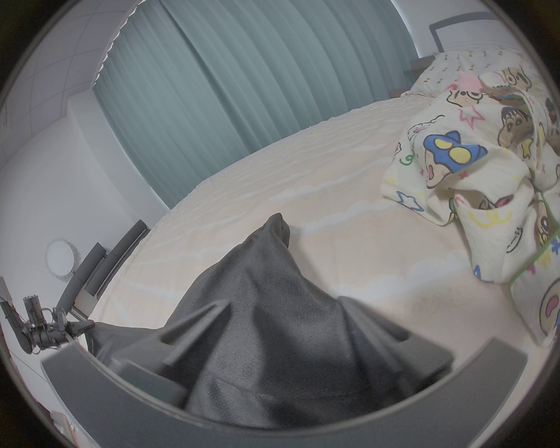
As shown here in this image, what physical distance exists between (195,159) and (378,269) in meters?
1.838

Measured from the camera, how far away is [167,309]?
155 millimetres

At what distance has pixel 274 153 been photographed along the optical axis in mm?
560

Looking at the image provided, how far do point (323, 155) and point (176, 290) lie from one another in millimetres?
353

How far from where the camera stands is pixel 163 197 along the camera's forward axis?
1946mm

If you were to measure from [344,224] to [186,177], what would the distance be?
2032 mm

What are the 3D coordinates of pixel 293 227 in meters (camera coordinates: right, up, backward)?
(0.015, -0.003, -0.164)

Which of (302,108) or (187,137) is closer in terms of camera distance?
(302,108)

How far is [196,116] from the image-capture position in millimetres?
1127

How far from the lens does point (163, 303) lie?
168mm

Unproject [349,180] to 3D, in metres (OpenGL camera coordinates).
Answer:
(0.088, 0.055, -0.178)

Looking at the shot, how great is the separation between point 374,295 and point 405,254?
1.43 inches

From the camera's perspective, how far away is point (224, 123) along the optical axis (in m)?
1.159

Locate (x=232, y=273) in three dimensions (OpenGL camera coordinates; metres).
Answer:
(-0.035, -0.037, -0.107)

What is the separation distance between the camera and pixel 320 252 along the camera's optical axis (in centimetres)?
12.2

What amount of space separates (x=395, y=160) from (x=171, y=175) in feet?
7.320

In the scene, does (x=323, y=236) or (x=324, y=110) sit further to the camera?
(x=324, y=110)

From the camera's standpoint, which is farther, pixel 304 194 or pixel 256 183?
pixel 256 183

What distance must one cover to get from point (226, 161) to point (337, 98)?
3.780 feet

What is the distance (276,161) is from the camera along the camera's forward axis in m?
0.424

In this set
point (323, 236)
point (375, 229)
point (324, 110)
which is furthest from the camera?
point (324, 110)

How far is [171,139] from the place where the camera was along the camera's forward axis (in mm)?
1317

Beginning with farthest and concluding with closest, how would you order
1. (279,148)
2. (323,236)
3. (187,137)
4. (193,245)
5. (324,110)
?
1. (187,137)
2. (324,110)
3. (279,148)
4. (193,245)
5. (323,236)
